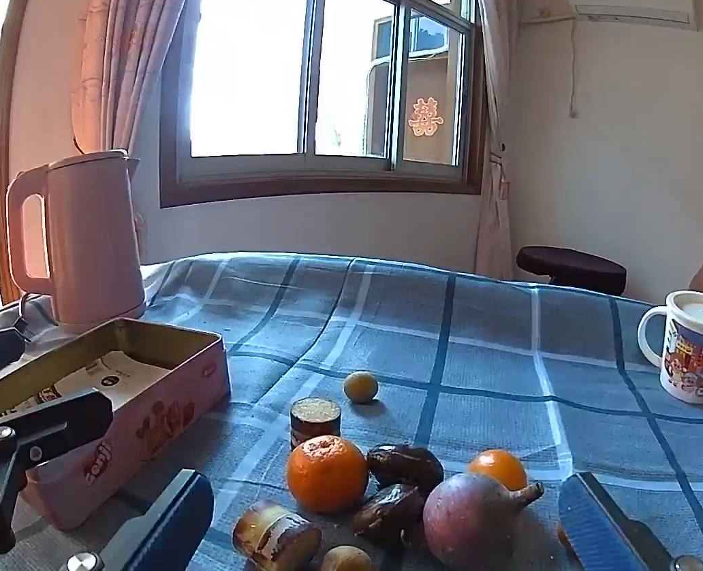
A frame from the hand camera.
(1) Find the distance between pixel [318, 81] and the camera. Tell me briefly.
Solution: About 1.57 metres.
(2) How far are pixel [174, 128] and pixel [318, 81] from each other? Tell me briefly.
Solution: Around 0.66 metres, point to point.
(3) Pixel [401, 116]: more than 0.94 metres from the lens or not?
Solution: yes
